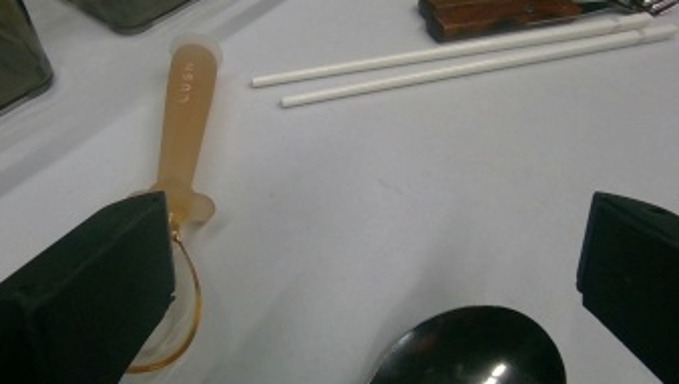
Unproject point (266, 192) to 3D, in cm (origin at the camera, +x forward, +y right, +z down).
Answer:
(15.7, -2.7, 0.0)

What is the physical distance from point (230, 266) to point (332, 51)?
0.119m

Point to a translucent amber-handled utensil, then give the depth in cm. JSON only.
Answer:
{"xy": [183, 119], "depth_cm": 15.4}

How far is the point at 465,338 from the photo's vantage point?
0.119 m

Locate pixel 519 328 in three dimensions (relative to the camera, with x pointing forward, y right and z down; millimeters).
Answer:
(120, 49, 37)

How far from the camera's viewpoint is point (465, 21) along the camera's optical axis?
22.2 centimetres

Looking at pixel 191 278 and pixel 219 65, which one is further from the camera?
pixel 219 65

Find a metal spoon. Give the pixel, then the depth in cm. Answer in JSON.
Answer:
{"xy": [461, 364], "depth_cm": 11.6}

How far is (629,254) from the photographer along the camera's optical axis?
0.076 metres

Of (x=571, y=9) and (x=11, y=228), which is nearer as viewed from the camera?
(x=11, y=228)

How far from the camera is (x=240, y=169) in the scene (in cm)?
16.2

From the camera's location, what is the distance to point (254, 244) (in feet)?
0.476

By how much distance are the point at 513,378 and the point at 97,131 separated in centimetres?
16.1

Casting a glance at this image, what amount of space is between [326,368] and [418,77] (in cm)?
13.5

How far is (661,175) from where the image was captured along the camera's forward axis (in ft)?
0.628

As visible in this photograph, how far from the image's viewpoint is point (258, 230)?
14.8 centimetres

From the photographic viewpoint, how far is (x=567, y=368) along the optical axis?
0.446 ft

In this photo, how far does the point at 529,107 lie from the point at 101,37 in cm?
19.9

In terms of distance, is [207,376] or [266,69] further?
[266,69]
